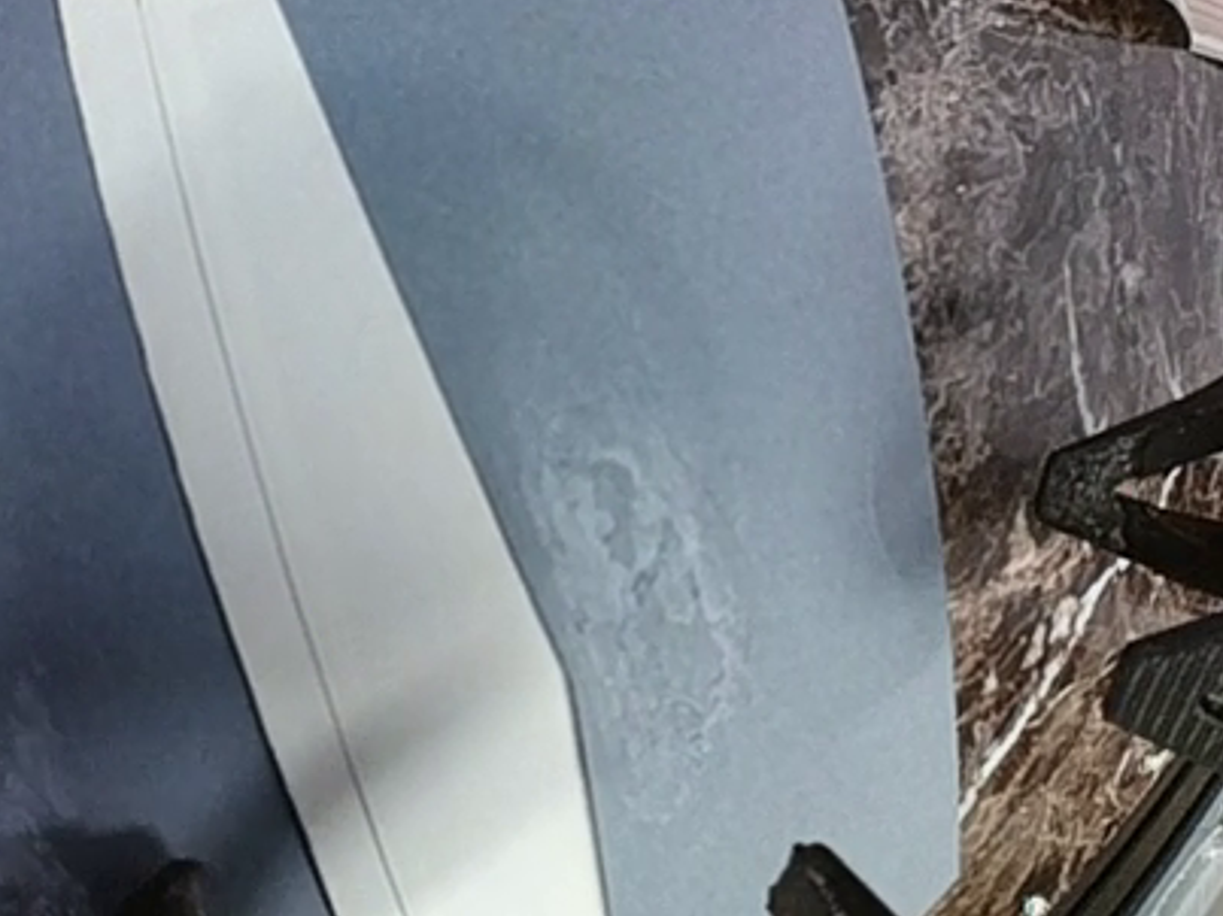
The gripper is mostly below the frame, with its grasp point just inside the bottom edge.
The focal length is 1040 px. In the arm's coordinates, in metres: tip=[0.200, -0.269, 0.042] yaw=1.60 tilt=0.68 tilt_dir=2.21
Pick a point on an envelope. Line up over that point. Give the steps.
Envelope: pixel (565, 10)
Going straight down, the gripper lands at: (370, 806)
Error right in the picture: about 0.030 m
Error up in the picture: about 0.096 m
Picture right, in the arm's axes = (cos(yaw), sin(yaw)) = (cos(1.60), sin(1.60)) = (-0.029, 1.000)
Picture up, in the arm's axes = (-sin(yaw), cos(yaw)) = (-1.000, -0.029)
Move = error right * picture right + error up * picture up = 0.030 * (-0.029, 1.000) + 0.096 * (-1.000, -0.029) = (-0.097, 0.027) m
Goal = tip + move = (0.200, -0.269) + (-0.097, 0.027) = (0.103, -0.242) m
Distance to move = sqrt((-0.097)^2 + 0.027^2) = 0.101 m
Already lined up (within 0.02 m)? 0.101 >= 0.02, so no
